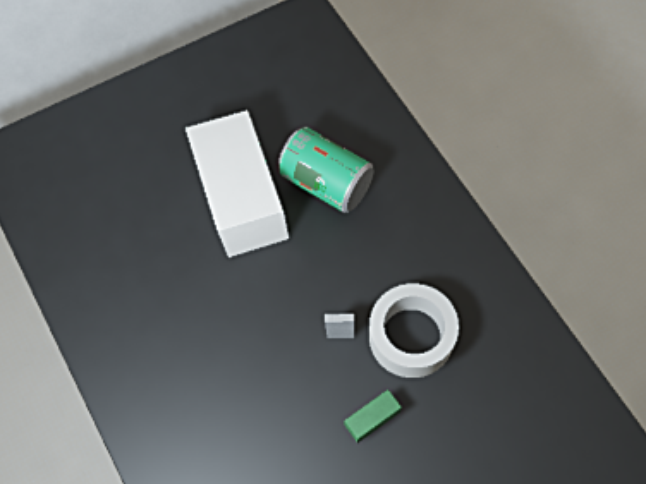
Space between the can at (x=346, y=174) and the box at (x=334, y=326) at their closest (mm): 158
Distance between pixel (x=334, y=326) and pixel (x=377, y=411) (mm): 115
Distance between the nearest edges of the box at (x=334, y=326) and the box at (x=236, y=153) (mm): 143
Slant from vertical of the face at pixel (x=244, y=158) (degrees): 90
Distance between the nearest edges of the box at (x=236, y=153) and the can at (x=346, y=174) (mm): 16
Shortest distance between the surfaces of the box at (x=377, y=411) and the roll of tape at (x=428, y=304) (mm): 29
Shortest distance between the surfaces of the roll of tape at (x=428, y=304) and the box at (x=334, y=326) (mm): 20
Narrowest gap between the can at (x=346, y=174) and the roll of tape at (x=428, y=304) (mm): 133
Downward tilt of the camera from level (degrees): 64
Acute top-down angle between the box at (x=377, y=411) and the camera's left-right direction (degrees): 34
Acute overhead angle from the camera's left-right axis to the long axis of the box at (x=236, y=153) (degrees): 72
